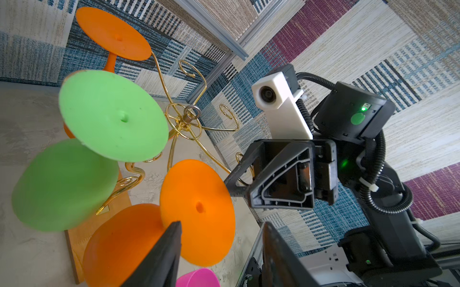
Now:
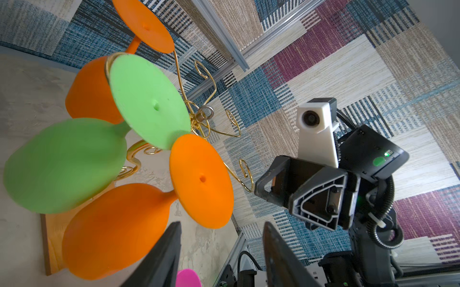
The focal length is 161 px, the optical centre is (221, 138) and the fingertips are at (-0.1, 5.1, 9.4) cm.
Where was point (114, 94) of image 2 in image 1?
[64, 114]
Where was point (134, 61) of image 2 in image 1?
[94, 77]
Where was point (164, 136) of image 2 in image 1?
[133, 148]
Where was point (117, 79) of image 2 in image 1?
[68, 99]
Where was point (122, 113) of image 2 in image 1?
[74, 132]
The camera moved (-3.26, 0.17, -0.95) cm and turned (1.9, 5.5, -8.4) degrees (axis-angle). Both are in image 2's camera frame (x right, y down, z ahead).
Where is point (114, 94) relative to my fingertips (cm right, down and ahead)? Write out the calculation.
Match in image 1: (64, 114)
Lens distortion: small
With the camera's turn undone = (64, 114) rotated by (-1.9, -5.5, 8.4) degrees = (38, 91)
Parallax in x = 38 - 114 = -76 px
Pixels from centre = 38 - 221 = -183 px
Depth = (focal length * move right - pixels from centre * move ahead) / parallax = (161 * (-3.26) - (-183) * (-0.95)) / (-76) = (-524.86 - 173.85) / (-76) = -698.71 / (-76) = 9.2 cm
Right of the camera: about -6.0 cm
Down from the camera: about -2.4 cm
Offset = (right, down, depth) - fingertips = (-6.0, -2.4, 9.2) - (-0.1, 5.1, 9.4) = (-5.9, -7.5, -0.2) cm
Between the fingers? no
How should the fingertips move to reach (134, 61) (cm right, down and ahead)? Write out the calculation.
Match in image 1: (94, 77)
Lens distortion: small
With the camera's turn undone = (94, 77) rotated by (-1.9, -5.5, 8.4) degrees = (80, 58)
Parallax in x = 80 - 134 = -54 px
Pixels from centre = 80 - 221 = -141 px
Depth = (focal length * move right - pixels from centre * move ahead) / parallax = (161 * (-3.26) - (-141) * (-0.95)) / (-54) = (-524.86 - 133.95) / (-54) = -658.81 / (-54) = 12.2 cm
Right of the camera: about -6.5 cm
Down from the camera: about -5.5 cm
Offset = (right, down, depth) - fingertips = (-6.5, -5.5, 12.2) - (-0.1, 5.1, 9.4) = (-6.4, -10.6, 2.8) cm
Between the fingers? no
